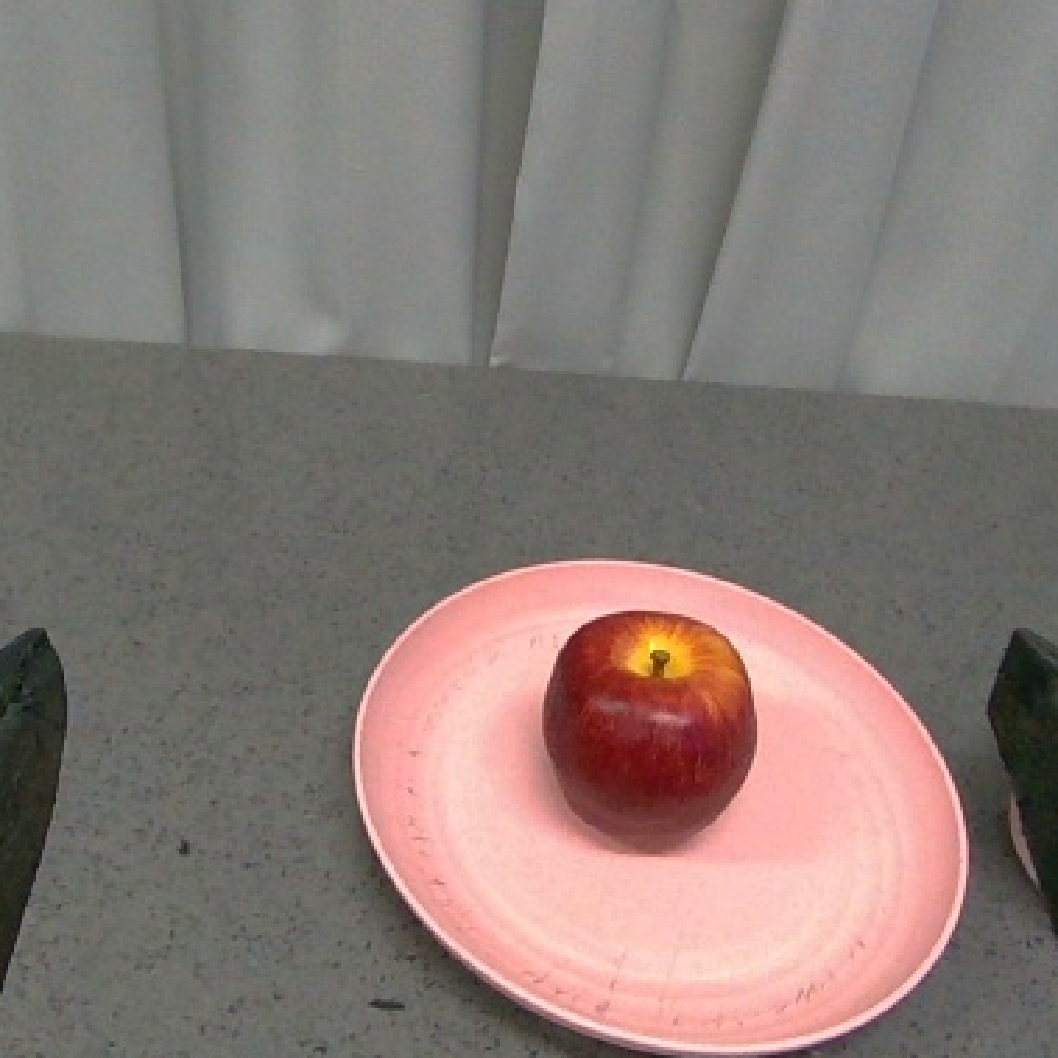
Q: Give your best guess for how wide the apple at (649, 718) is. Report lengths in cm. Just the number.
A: 7.4
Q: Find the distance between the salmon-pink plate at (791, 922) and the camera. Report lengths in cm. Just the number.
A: 39.4
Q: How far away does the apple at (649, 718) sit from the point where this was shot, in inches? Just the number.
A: 15.0
